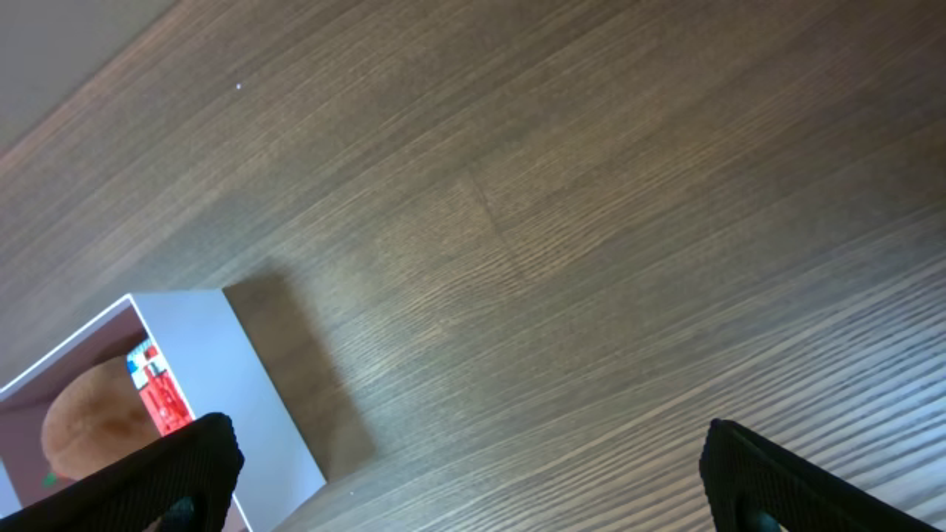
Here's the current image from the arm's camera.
whats the distance gripper tips -> the plush at (99, 427)
Use mm.
Answer:
374
